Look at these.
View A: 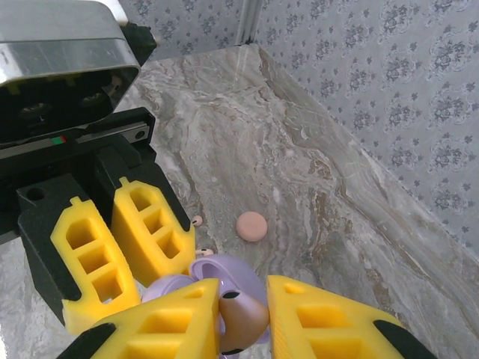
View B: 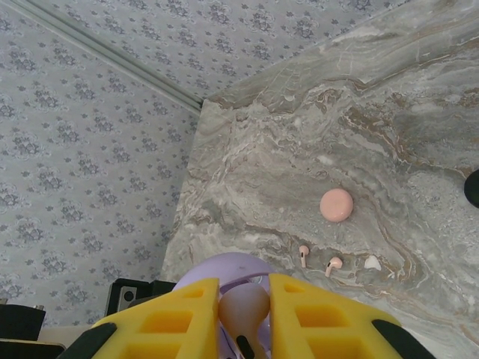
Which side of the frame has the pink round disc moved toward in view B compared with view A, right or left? Right.
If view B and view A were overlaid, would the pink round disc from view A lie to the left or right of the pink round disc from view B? Left.
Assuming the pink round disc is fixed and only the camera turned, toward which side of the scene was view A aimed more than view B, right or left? Right.
